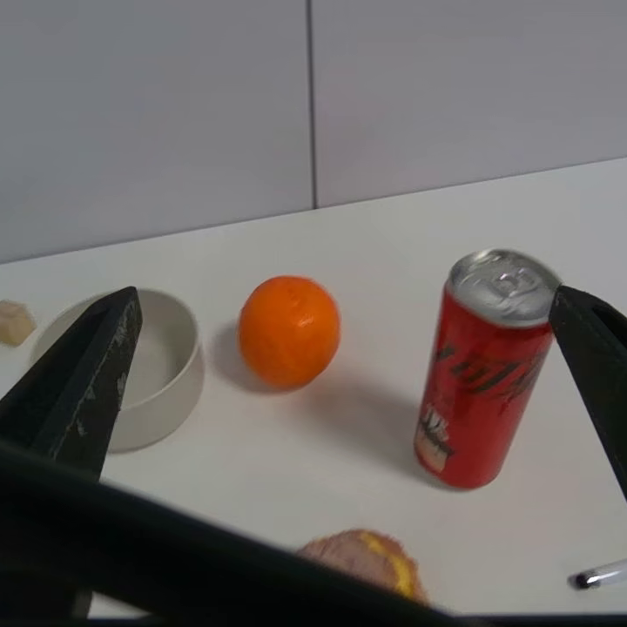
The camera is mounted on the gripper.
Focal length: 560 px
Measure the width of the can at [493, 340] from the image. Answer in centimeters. Roughly 4.9 cm.
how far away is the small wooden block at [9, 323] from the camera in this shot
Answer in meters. It's roughly 0.446 m from the lens.
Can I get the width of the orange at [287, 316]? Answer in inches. Something like 2.7 in.
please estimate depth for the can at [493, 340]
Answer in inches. The camera is 9.8 in from the can at [493, 340].
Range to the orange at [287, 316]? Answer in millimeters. About 370 mm from the camera.
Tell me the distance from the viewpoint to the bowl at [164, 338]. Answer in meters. Its depth is about 0.419 m.
